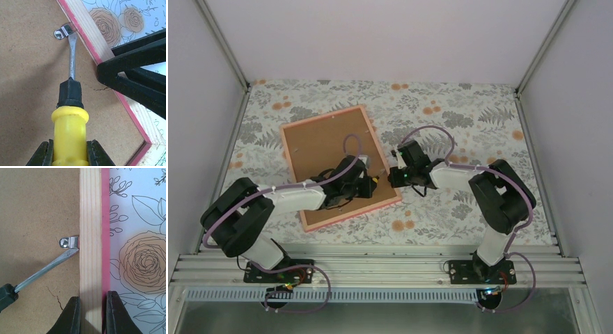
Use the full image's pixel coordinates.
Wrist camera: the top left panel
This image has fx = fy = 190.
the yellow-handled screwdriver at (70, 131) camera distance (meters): 0.085
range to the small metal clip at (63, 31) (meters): 0.139
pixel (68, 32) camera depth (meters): 0.141
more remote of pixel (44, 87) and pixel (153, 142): pixel (153, 142)
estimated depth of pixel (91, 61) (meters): 0.151
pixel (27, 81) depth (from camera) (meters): 0.118
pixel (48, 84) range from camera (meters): 0.126
